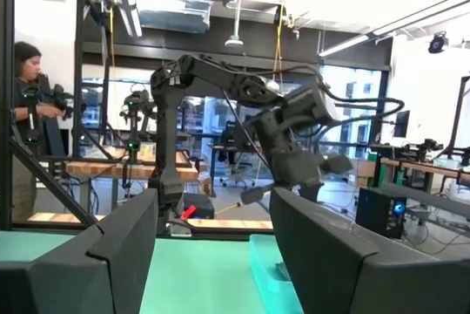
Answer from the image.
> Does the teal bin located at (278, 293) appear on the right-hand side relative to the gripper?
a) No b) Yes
b)
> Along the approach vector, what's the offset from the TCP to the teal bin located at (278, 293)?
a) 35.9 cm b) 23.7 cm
b)
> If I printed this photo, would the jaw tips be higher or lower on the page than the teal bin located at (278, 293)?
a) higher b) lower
a)
